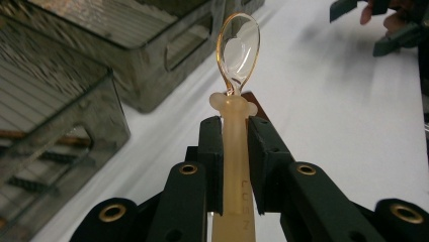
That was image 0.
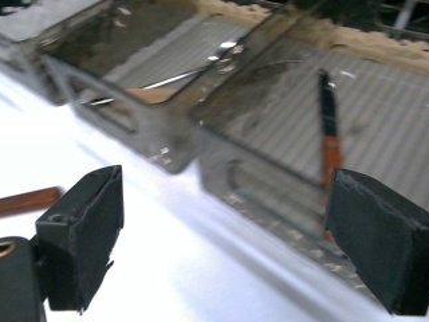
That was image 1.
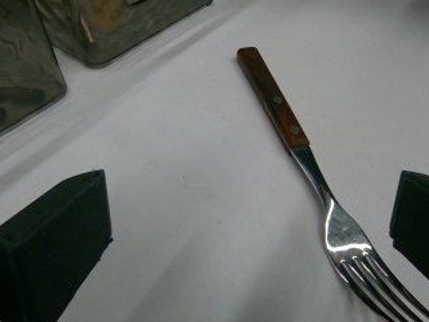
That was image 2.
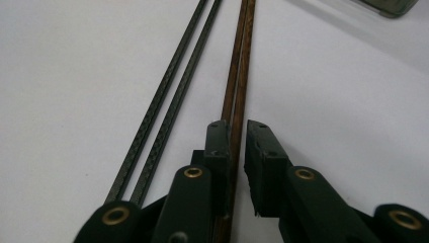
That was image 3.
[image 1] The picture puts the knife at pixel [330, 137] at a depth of 257 millimetres.
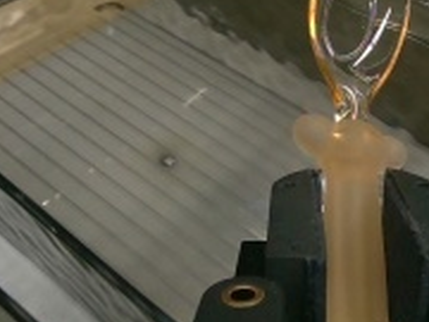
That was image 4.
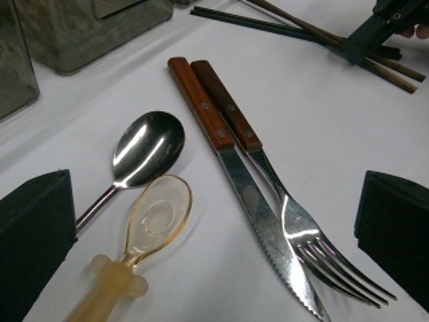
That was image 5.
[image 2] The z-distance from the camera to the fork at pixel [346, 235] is 142 millimetres.
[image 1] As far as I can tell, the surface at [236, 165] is 173 millimetres from the camera.
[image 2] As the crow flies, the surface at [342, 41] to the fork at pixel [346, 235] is 196 millimetres.
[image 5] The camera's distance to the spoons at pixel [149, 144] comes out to 168 millimetres.
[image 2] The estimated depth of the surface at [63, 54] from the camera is 213 millimetres.
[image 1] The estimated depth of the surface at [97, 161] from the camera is 258 millimetres.
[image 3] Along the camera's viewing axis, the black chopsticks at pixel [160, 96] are 137 millimetres out.
